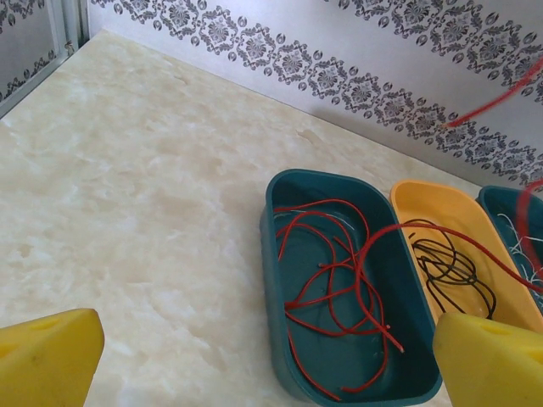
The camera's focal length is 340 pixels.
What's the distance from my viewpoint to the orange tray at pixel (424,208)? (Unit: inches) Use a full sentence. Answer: The orange tray at pixel (424,208) has a depth from the camera of 19 in.
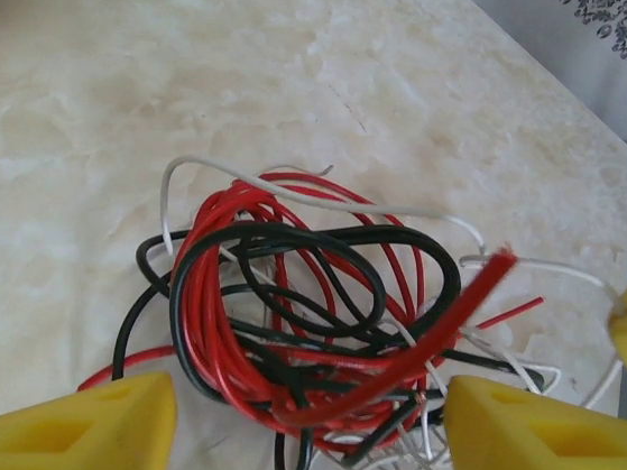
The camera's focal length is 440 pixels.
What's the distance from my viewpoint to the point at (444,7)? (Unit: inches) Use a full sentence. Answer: The point at (444,7) has a depth from the camera of 17 in.
